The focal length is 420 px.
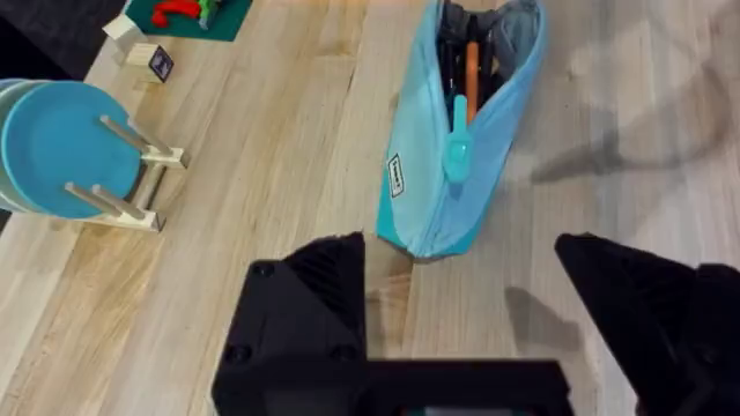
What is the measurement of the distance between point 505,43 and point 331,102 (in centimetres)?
17.1

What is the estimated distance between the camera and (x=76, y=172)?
35.6 centimetres

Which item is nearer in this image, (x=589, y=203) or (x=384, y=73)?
(x=589, y=203)

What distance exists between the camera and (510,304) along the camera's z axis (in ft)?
1.056

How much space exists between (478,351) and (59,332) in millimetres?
353

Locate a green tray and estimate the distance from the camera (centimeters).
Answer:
(229, 21), 48.9 centimeters

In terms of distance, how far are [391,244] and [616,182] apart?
0.635ft

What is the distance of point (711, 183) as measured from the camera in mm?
337

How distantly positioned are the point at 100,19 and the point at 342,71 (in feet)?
6.468

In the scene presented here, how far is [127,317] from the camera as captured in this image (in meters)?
0.362

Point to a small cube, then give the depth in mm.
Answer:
(152, 60), 445 mm

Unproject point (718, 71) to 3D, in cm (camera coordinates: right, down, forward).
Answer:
(31.5, -12.7, 37.7)

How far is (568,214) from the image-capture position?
34.4 cm

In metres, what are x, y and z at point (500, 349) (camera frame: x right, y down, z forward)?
(0.098, 0.101, 0.310)

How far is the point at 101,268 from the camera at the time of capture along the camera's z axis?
1.262 feet

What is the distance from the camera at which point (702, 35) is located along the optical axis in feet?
1.293

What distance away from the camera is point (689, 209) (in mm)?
331

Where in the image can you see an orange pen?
(473, 69)

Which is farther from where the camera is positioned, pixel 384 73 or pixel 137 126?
pixel 384 73

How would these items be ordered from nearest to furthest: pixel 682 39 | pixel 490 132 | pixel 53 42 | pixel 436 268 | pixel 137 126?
1. pixel 490 132
2. pixel 436 268
3. pixel 137 126
4. pixel 682 39
5. pixel 53 42
